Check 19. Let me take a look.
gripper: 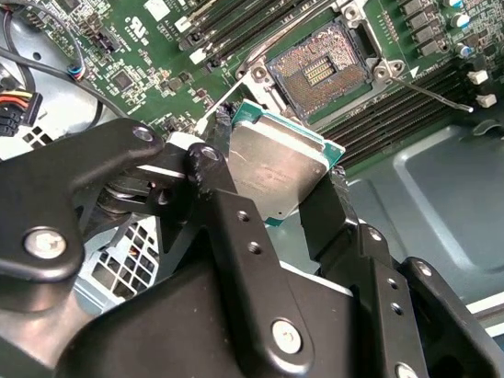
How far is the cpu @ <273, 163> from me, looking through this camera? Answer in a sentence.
From the look of it, the cpu @ <273, 163> is 0.15 m from the camera.
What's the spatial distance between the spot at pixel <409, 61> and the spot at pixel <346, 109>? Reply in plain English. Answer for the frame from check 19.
Straight-line distance, the spot at pixel <409, 61> to the spot at pixel <346, 109>: 0.05 m.
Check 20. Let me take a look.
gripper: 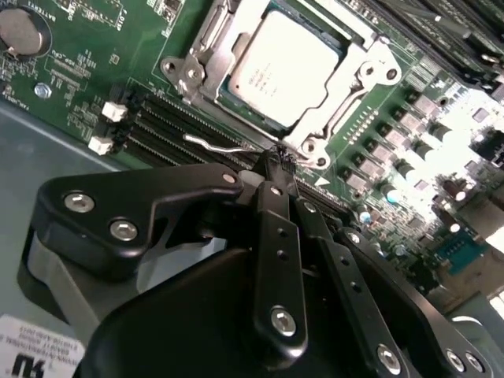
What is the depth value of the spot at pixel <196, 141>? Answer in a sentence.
In this image, the depth of the spot at pixel <196, 141> is roughly 0.17 m.
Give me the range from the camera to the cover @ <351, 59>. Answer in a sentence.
The distance between the lens and the cover @ <351, 59> is 0.14 m.
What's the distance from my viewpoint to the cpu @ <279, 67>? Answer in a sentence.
The image puts the cpu @ <279, 67> at a depth of 0.15 m.
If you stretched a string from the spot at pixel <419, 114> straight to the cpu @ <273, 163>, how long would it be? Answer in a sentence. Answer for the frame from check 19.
A string stretched from the spot at pixel <419, 114> to the cpu @ <273, 163> would measure 0.17 m.
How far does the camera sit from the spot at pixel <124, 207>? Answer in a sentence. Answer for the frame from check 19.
The scene depth at the spot at pixel <124, 207> is 0.11 m.
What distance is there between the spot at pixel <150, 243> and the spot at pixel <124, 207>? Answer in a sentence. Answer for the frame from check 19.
In the real scene, the spot at pixel <150, 243> and the spot at pixel <124, 207> are separated by 0.24 m, point to point.
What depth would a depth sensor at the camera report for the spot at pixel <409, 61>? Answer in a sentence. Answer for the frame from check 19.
The distance between the lens and the spot at pixel <409, 61> is 0.25 m.
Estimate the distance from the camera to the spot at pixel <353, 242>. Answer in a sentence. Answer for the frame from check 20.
Measured from the camera, the spot at pixel <353, 242> is 0.11 m away.
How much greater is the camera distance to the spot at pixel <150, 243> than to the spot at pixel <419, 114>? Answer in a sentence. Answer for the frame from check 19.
Behind the spot at pixel <419, 114>, at a greater camera distance, sits the spot at pixel <150, 243>, by 0.07 m.
